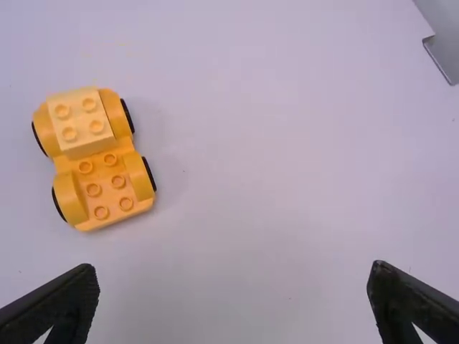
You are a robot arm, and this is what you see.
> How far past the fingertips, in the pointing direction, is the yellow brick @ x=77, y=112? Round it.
0.10 meters
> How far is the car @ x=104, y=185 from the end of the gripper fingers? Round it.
0.12 meters
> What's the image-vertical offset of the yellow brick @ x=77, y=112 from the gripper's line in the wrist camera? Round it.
up 0.03 meters
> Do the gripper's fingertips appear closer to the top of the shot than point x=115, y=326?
yes
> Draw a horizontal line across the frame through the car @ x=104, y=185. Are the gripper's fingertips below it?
yes
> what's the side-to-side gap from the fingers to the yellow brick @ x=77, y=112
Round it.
left 0.10 meters
